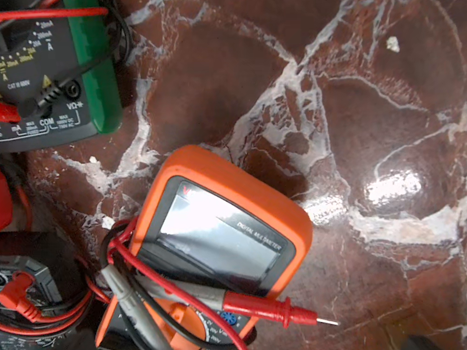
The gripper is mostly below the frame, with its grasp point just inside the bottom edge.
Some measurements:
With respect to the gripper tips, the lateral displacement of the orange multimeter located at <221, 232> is 12 mm left.
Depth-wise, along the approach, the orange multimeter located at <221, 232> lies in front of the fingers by 64 mm.
